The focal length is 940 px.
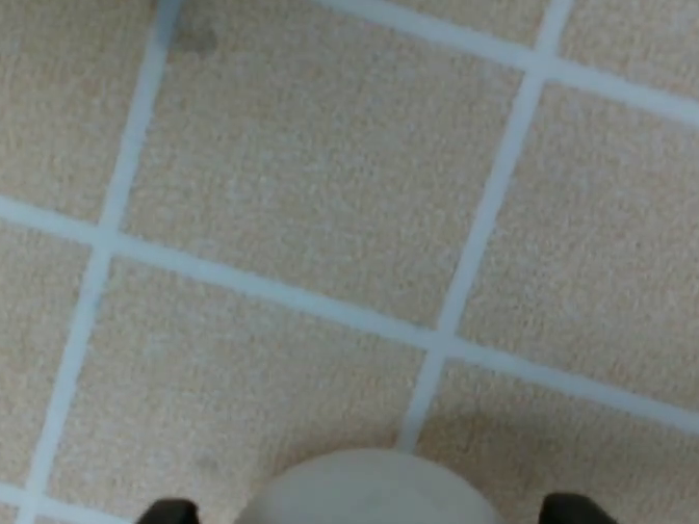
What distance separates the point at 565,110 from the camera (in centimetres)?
12.7

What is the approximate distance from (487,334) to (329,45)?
0.146 feet

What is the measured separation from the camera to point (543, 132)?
0.13 metres

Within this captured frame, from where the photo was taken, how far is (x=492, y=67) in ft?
0.41

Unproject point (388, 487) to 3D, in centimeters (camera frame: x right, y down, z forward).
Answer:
(0.5, 2.6, 10.9)

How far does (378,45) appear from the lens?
0.410 ft

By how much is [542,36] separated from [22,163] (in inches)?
2.77

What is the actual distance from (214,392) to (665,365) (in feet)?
0.21

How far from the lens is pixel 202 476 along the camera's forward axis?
0.13 meters

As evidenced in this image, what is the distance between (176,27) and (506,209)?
4.9 centimetres

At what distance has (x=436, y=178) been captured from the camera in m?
0.13

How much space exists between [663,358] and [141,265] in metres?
0.07

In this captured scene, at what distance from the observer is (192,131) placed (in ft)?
0.41

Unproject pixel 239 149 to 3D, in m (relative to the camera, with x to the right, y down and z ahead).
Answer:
(-0.015, -0.015, 0.126)

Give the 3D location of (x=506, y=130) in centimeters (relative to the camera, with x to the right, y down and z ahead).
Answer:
(2.1, -1.7, 12.7)

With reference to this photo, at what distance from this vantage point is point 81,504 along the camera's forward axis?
132 millimetres

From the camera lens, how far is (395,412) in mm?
132

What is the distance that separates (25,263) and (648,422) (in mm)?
89
